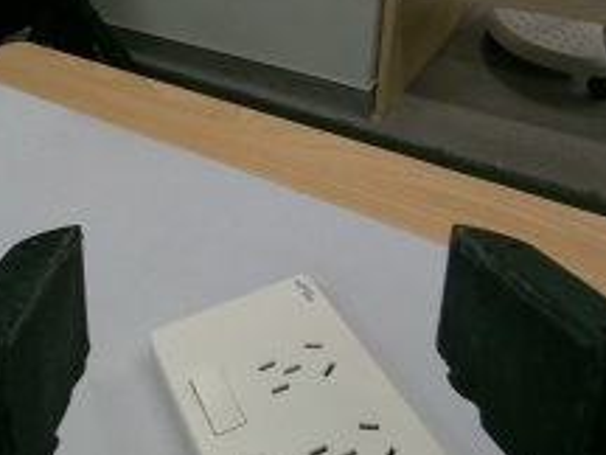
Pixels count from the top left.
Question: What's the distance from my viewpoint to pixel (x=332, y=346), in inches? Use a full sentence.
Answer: The camera sees pixel (x=332, y=346) at a depth of 11 inches.

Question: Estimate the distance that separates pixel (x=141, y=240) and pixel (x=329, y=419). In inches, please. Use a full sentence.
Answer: Measured in 3D, the distance from pixel (x=141, y=240) to pixel (x=329, y=419) is 7 inches.

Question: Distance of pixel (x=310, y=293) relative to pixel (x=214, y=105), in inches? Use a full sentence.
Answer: Pixel (x=214, y=105) and pixel (x=310, y=293) sit about 10 inches from each other.

